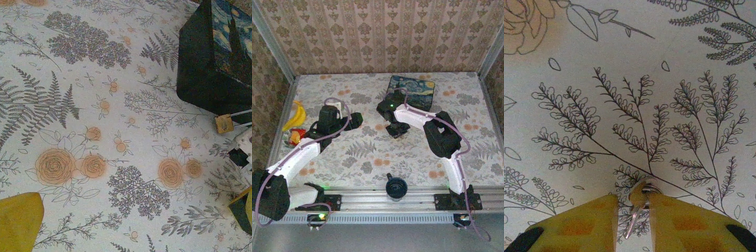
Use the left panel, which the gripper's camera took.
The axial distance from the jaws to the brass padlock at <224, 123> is 235mm.
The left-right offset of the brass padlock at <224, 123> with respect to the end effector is 136mm to the right.
